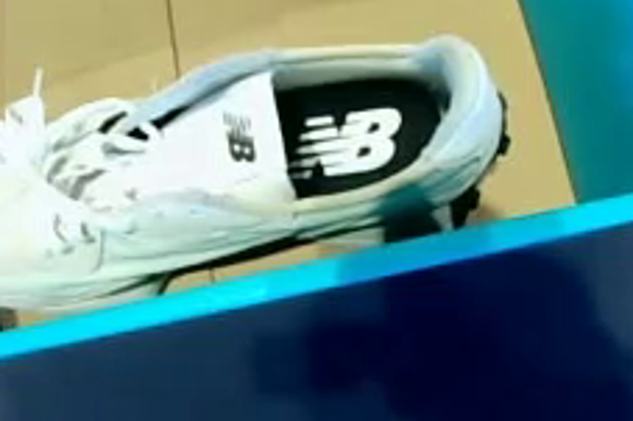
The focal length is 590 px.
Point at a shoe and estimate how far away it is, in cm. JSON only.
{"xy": [271, 151], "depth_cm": 21.4}
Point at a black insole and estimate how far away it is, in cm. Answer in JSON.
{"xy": [352, 132], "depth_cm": 27.4}
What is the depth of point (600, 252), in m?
0.324
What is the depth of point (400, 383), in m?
0.321
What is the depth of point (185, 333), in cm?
31.9
